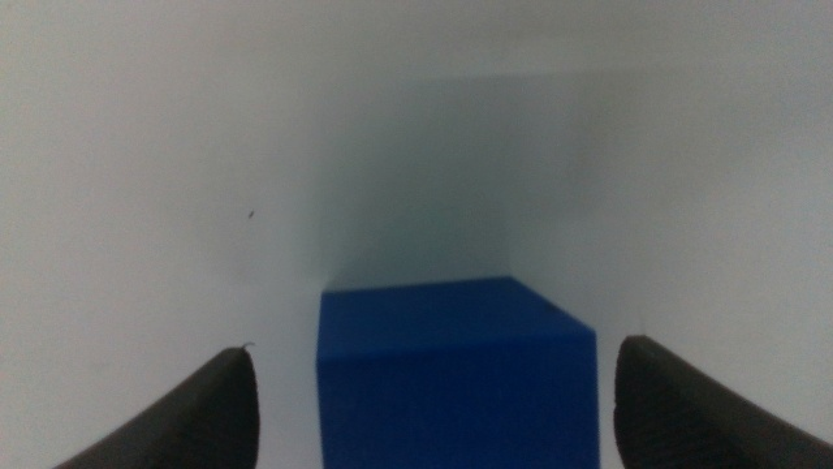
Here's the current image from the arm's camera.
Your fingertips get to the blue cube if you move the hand 4 millimetres to the right, 8 millimetres up and 4 millimetres back.
